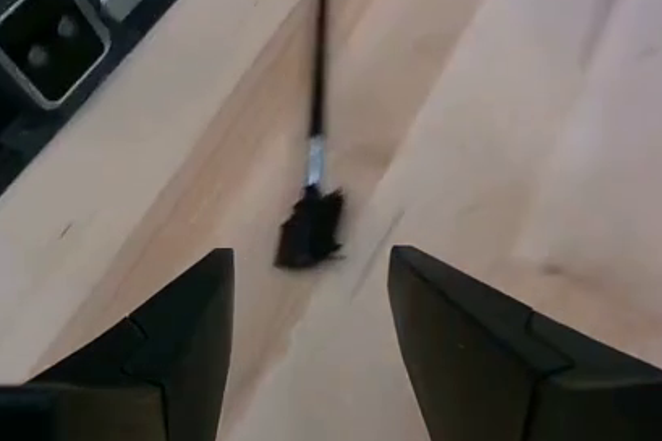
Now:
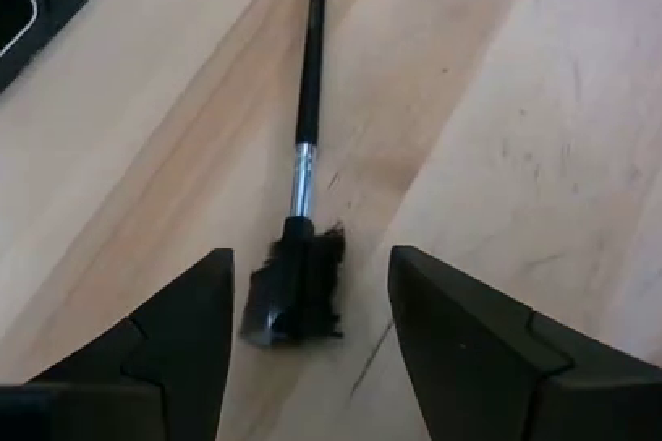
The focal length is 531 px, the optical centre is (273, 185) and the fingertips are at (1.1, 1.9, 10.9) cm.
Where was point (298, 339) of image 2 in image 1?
[312, 264]
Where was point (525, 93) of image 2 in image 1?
[467, 103]
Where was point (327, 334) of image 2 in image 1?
[333, 258]
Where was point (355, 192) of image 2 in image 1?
[351, 167]
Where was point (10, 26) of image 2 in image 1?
[88, 58]
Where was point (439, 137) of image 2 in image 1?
[409, 130]
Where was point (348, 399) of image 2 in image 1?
[350, 300]
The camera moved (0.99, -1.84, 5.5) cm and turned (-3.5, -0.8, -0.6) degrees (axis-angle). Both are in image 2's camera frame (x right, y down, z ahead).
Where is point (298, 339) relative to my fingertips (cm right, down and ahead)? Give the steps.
Match in image 1: (312, 264)
Lens distortion: small
Corrected for the turn = (312, 264) rotated by (3.5, 0.8, 0.6) degrees = (319, 232)
Parallax in y = 232 - 339 = -107 px
Pixels from centre = 232 - 185 = 47 px
Depth = (focal length × move down - pixels from centre × move ahead) / parallax = (531 × (-1.84) - 47 × 5.5) / (-107) = (-977.04 - 258.5) / (-107) = -1235.54 / (-107) = 11.5 cm
Right of the camera = (x - centre x) × depth / focal length = (298 - 273) × 11.5 / 531 = 0.5 cm
Down from the camera = (y - centre y) × depth / focal length = (339 - 185) × 11.5 / 531 = 3.3 cm
From the fingertips = (right, down, depth) - fingertips = (0.5, 3.3, 11.5) - (1.1, 1.9, 10.9) = (-0.6, 1.4, 0.6) cm
Is that point where the fingertips would close? maybe
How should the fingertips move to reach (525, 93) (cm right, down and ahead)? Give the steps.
Match in image 1: (467, 103)
Lens distortion: small
Corrected for the turn = (467, 103) rotated by (3.5, 0.8, 0.6) degrees = (479, 71)
Parallax in x = 479 - 525 = -46 px
Pixels from centre = 479 - 273 = 206 px
Depth = (focal length × move right - pixels from centre × move ahead) / parallax = (531 × 0.99 - 206 × 5.5) / (-46) = (525.69 - 1133) / (-46) = -607.31 / (-46) = 13.2 cm
Right of the camera = (x - centre x) × depth / focal length = (525 - 273) × 13.2 / 531 = 6.3 cm
Down from the camera = (y - centre y) × depth / focal length = (93 - 185) × 13.2 / 531 = -2.3 cm
From the fingertips = (right, down, depth) - fingertips = (6.3, -2.3, 13.2) - (1.1, 1.9, 10.9) = (5.2, -4.2, 2.3) cm
Is that point where the fingertips would close? no
